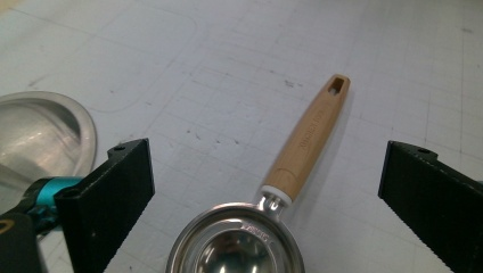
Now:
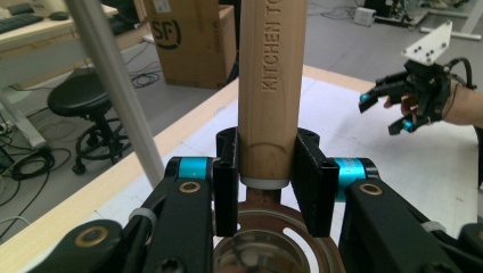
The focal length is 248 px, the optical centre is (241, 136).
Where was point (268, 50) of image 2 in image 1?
moved
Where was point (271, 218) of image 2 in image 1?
moved
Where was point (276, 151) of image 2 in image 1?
moved
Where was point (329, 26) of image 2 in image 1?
out of view
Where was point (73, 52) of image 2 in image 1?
out of view
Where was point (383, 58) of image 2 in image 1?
out of view
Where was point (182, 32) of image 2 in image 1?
out of view
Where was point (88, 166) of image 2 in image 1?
out of view
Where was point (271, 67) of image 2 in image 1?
moved
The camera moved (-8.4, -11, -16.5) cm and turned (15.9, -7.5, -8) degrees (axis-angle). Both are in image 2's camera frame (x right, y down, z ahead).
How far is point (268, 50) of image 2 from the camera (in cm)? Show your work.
Match in image 1: it moved, so can't triangulate
Depth ≈ 8.1 cm
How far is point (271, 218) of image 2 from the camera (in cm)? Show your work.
Match in image 1: it moved, so can't triangulate
Depth ≈ 8.9 cm
